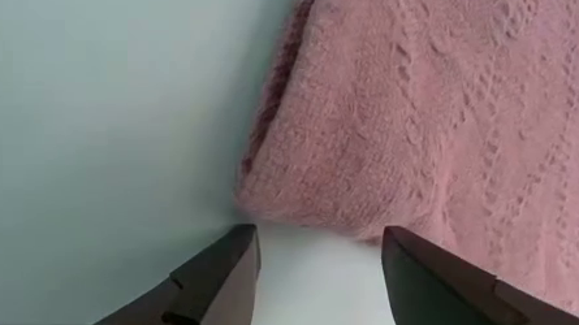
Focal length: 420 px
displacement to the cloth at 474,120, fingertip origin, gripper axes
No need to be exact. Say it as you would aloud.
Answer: two inches to the right, one inch up, two inches forward
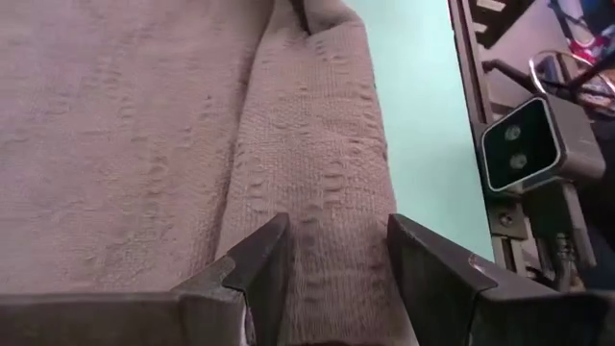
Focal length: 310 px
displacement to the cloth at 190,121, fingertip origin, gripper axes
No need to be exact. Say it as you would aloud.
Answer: three inches to the left, one inch up, three inches forward
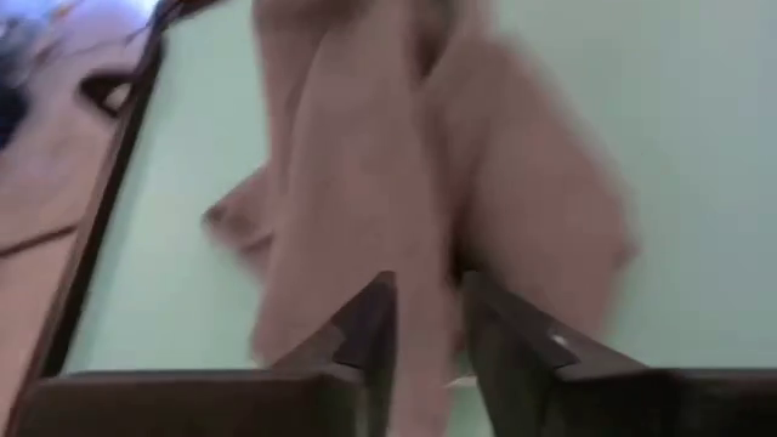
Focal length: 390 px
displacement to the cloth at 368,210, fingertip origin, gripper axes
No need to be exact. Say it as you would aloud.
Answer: one inch to the left, zero inches up, three inches forward
